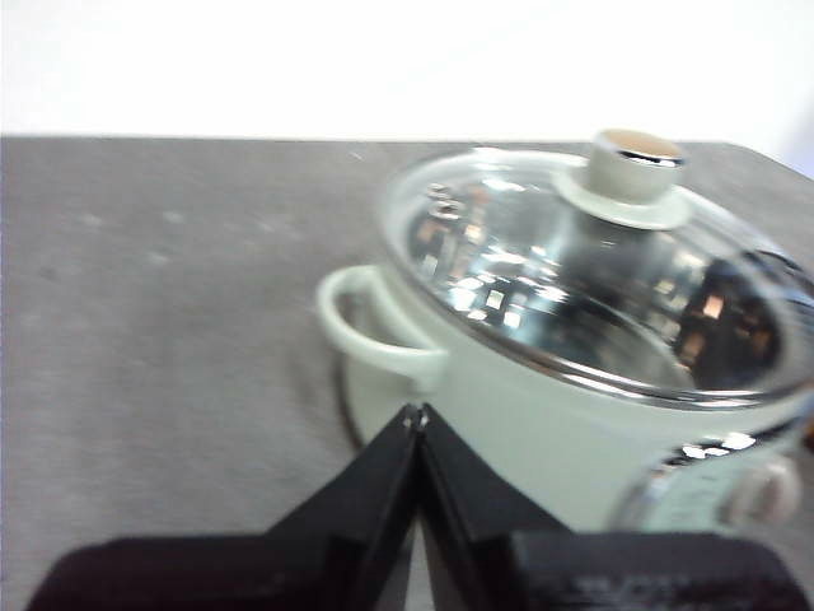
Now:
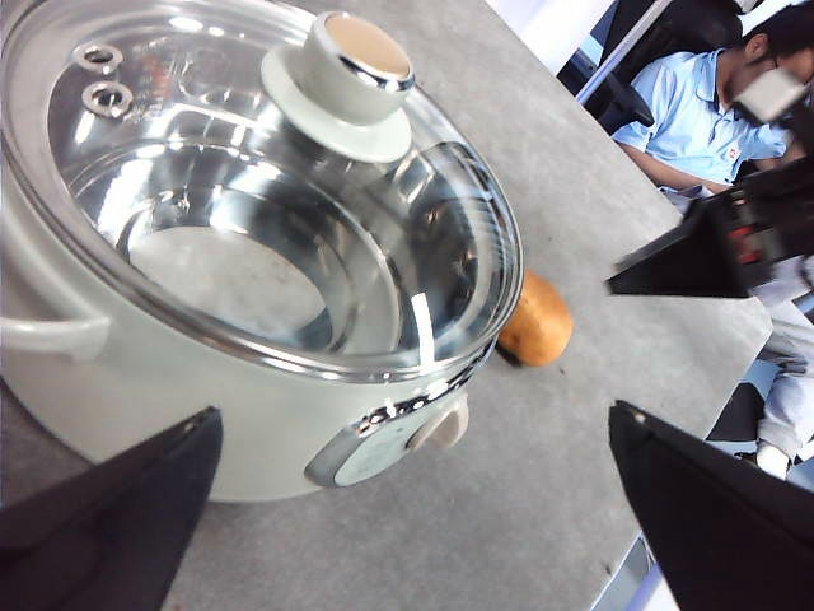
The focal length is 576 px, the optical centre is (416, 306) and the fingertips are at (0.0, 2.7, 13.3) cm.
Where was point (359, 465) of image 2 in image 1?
[664, 517]
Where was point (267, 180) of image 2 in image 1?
[555, 301]
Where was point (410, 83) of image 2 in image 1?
[683, 162]
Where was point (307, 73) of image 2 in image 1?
[592, 176]
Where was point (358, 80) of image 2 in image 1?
[636, 162]
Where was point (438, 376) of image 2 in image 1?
[744, 416]
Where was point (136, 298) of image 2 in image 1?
[470, 331]
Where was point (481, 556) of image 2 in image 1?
out of view
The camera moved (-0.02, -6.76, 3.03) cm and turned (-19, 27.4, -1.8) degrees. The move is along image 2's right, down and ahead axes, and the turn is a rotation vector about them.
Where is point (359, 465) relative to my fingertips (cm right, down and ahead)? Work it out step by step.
Same point in image 1: (664, 517)
Lens distortion: small
With the camera's turn undone = (664, 517) rotated by (19, -27.4, 1.8) degrees = (364, 309)
Shift in y = 309 - 465 = -156 px
Pixels from centre = 309 - 306 = 3 px
Depth = (focal length * move down - pixels from centre * move ahead) / shift = (576 * (-6.76) - 3 * 3.03) / (-156) = (-3893.76 - 9.09) / (-156) = -3902.85 / (-156) = 25.0 cm
Right of the camera = (x - centre x) * depth / focal length = (359 - 416) * 25.0 / 576 = -2.5 cm
Down from the camera = (y - centre y) * depth / focal length = (465 - 306) * 25.0 / 576 = 6.9 cm
From the fingertips = (right, down, depth) - fingertips = (-2.5, 6.9, 25.0) - (0.0, 2.7, 13.3) = (-2.5, 4.2, 11.7) cm
Between the fingers? no
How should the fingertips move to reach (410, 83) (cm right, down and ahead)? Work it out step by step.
Same point in image 1: (683, 162)
Lens distortion: small
With the camera's turn undone = (683, 162) rotated by (19, -27.4, 1.8) degrees = (411, -38)
Shift in y = -38 - 83 = -121 px
Pixels from centre = -38 - 306 = -344 px
Depth = (focal length * move down - pixels from centre * move ahead) / shift = (576 * (-6.76) - (-344) * 3.03) / (-121) = (-3893.76 - (-1042.32)) / (-121) = -2851.44 / (-121) = 23.6 cm
Right of the camera = (x - centre x) * depth / focal length = (410 - 416) * 23.6 / 576 = -0.2 cm
Down from the camera = (y - centre y) * depth / focal length = (83 - 306) * 23.6 / 576 = -9.1 cm
From the fingertips = (right, down, depth) - fingertips = (-0.2, -9.1, 23.6) - (0.0, 2.7, 13.3) = (-0.2, -11.8, 10.3) cm
Between the fingers? no
